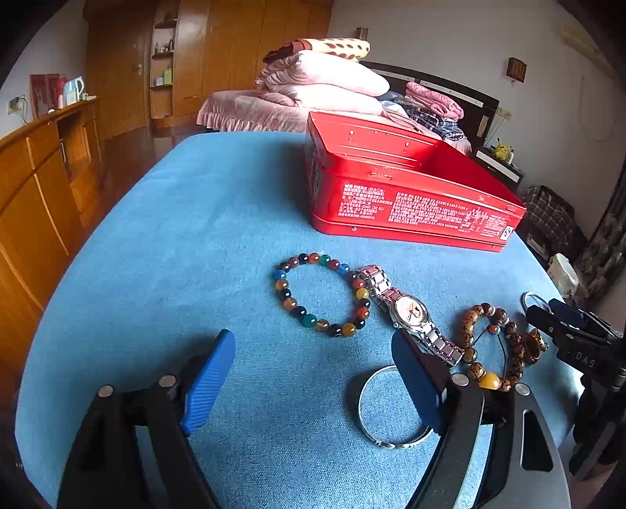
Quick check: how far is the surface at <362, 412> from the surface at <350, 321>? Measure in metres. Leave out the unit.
0.056

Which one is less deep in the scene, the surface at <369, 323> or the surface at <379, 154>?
surface at <369, 323>

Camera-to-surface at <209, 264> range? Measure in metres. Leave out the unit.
0.159

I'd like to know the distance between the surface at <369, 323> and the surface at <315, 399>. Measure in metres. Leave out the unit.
0.059

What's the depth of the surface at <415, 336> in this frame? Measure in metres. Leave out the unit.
0.137

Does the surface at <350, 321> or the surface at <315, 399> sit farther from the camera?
surface at <350, 321>

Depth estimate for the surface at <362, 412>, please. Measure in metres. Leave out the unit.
0.104

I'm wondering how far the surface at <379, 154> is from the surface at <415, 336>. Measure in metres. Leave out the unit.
0.329

